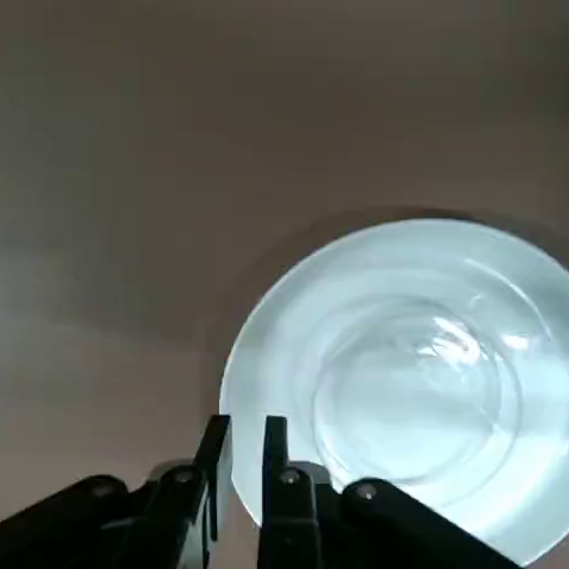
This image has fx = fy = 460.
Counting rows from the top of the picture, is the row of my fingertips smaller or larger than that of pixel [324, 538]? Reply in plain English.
The row number is smaller for the fingertips.
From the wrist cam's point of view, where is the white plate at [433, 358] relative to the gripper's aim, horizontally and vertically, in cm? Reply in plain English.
Approximately 8.3 cm right and 1.1 cm up.
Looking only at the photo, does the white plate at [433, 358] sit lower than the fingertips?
No.
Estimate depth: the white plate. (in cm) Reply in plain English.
That's 21.8 cm.
